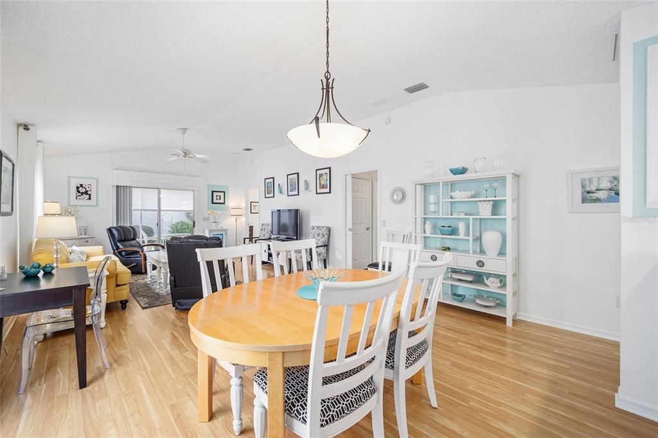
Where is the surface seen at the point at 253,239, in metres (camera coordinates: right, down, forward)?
(-2.09, 0.58, 7.83)

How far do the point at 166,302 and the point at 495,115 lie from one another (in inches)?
192

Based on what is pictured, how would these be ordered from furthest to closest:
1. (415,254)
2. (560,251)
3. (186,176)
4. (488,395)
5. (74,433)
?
(186,176)
(560,251)
(415,254)
(488,395)
(74,433)

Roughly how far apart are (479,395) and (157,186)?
25.6 feet

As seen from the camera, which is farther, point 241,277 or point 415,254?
point 241,277

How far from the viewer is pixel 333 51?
8.83ft

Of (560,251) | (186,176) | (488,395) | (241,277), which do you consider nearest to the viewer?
(488,395)

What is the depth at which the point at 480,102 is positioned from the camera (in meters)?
3.53

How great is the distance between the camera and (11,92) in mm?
2586

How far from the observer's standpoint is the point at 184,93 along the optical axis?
3293 millimetres

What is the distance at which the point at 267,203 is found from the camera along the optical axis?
728cm

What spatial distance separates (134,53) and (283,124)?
2875 millimetres

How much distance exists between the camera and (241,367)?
1.60 m

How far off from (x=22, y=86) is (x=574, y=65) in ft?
16.1

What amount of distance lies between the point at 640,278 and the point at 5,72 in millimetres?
4756

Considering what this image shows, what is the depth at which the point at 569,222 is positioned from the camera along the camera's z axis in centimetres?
300

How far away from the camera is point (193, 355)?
2.46 metres

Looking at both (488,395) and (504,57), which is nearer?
(488,395)

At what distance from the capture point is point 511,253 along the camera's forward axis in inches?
123

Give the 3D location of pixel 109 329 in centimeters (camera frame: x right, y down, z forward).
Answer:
(-231, 116, 297)

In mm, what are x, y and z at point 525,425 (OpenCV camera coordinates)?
(1150, 1210, 1655)

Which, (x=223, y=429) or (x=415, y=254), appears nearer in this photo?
(x=223, y=429)

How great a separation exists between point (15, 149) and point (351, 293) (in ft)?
15.6
